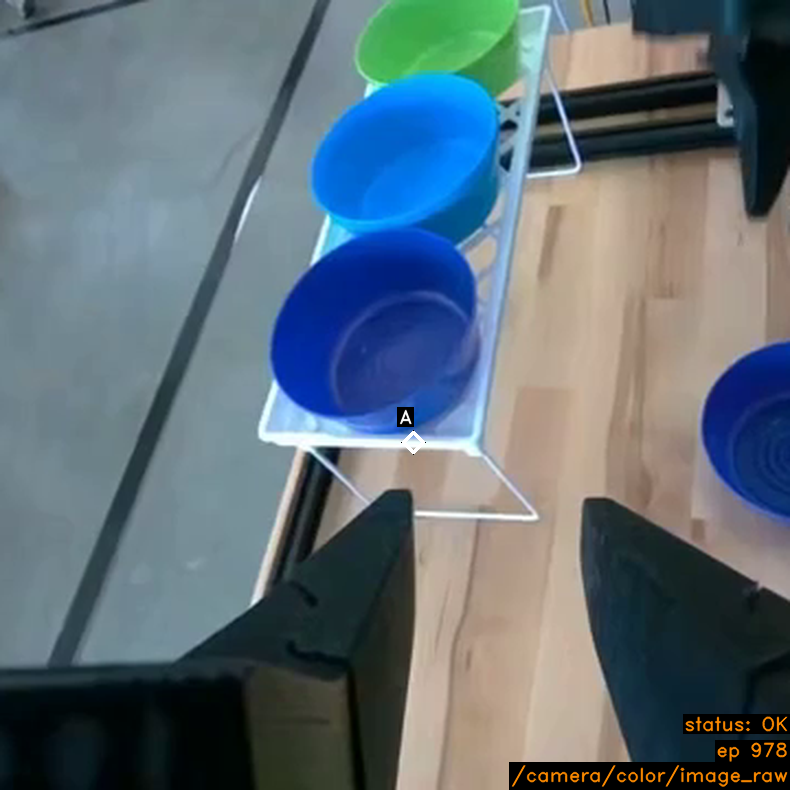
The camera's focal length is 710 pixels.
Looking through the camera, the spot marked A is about 37.4 cm away.
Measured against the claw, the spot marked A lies left.
